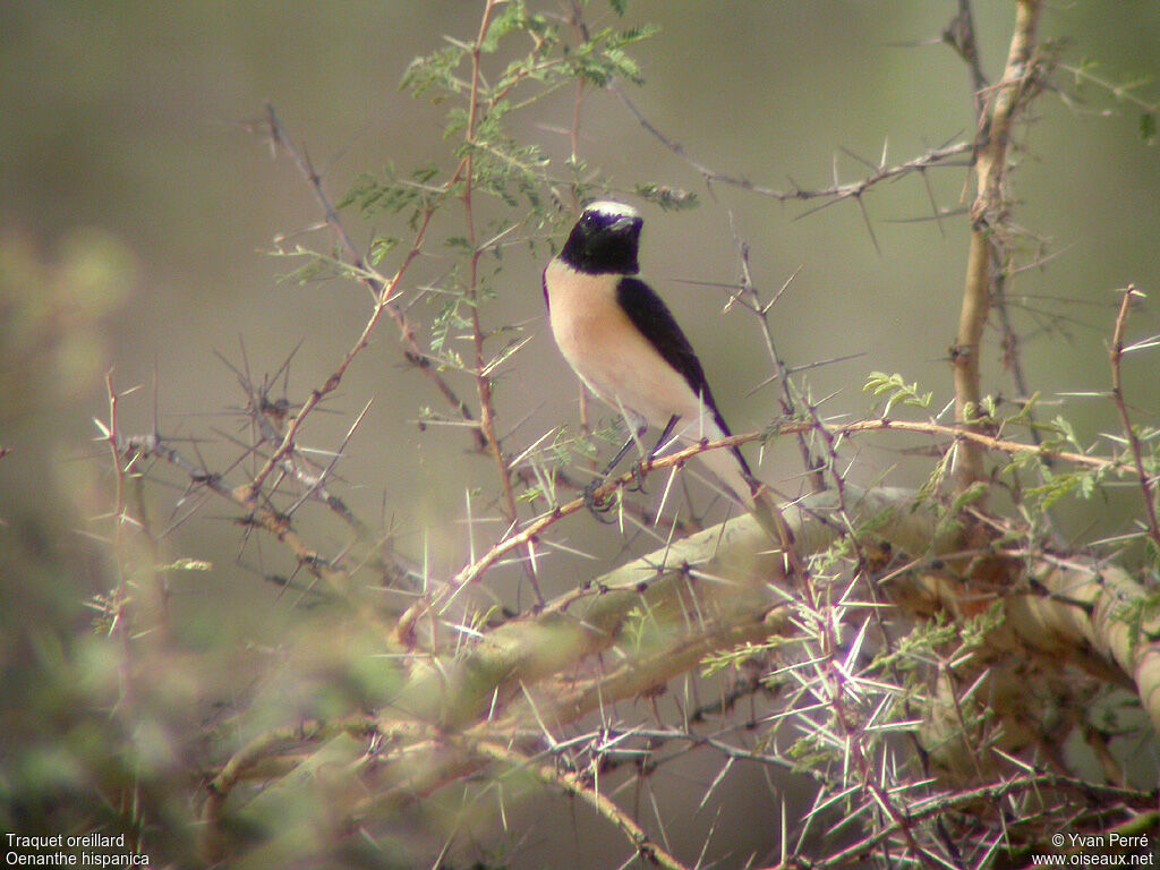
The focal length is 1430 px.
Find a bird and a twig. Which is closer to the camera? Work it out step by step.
Bird: at (636, 346), depth ≈ 55.4 cm
Twig: at (801, 193), depth ≈ 44.4 cm
Compare the depths: 44.4 < 55.4
Closer: twig
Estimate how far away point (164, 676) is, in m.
0.395
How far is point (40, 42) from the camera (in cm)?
71.3
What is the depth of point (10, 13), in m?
0.707
